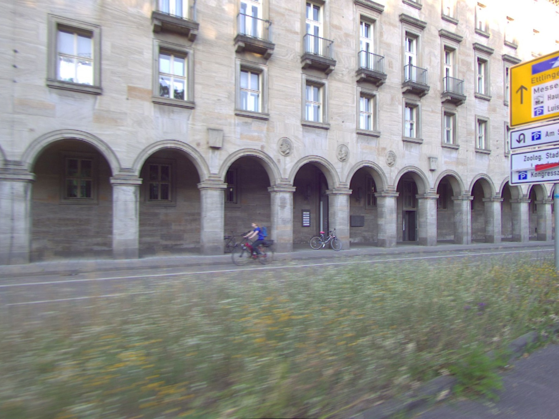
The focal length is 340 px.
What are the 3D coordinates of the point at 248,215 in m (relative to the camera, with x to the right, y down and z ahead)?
(-1.82, 0.33, 20.14)

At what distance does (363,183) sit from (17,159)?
19.3 metres

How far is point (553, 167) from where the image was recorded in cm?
786

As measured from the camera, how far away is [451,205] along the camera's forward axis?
94.3 feet

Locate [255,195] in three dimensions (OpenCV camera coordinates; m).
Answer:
(-1.39, -0.78, 20.36)

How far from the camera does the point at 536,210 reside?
29.5 m

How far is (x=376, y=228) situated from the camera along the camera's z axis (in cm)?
2103

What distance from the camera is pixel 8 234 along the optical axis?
39.9 ft

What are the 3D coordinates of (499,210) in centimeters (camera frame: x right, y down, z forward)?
(2061, 9, 3204)

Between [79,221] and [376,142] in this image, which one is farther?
[376,142]

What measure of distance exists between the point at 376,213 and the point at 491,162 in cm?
1165

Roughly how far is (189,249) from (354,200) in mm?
12325

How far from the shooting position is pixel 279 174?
1720 cm

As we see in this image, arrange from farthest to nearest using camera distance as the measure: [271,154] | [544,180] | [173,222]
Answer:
[173,222] → [271,154] → [544,180]

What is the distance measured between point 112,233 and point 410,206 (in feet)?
67.9

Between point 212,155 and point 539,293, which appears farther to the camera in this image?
point 212,155

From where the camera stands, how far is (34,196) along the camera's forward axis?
15373mm

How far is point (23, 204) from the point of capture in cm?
1237

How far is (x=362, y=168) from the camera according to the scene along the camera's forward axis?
79.5 feet

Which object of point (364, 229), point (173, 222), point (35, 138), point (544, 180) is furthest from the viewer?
point (364, 229)

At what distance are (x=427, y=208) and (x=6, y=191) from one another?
855 inches

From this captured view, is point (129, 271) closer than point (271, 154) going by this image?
Yes

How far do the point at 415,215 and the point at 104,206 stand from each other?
2145 centimetres
